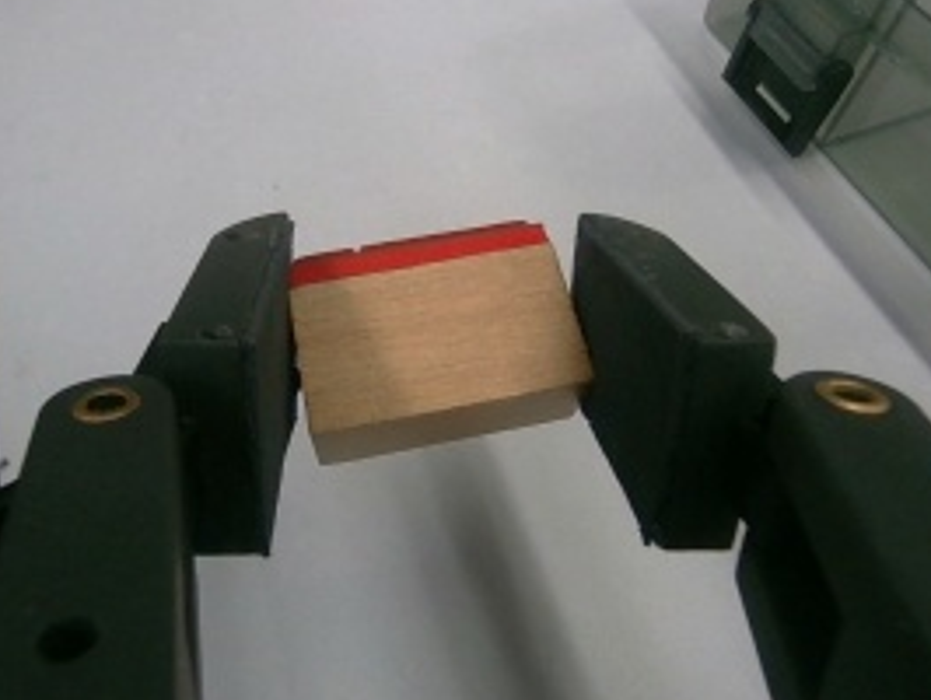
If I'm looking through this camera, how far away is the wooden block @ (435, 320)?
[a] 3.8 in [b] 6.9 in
[a]
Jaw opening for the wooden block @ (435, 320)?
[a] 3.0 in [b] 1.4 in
[b]
